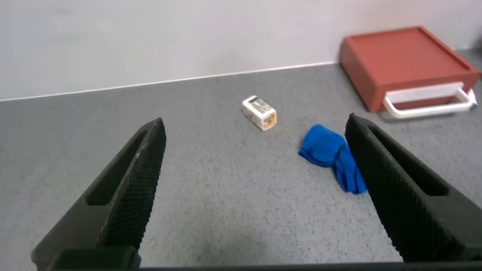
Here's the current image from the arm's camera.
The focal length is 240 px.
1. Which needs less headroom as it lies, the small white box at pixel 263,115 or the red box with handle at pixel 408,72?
the small white box
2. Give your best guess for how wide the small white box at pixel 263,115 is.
5.1 centimetres
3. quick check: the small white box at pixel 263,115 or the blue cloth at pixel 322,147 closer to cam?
the blue cloth
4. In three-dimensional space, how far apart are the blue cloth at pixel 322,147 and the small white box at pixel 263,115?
14.5 centimetres
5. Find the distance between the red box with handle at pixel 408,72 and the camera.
51.0 centimetres
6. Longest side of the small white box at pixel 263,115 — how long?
9.1 centimetres
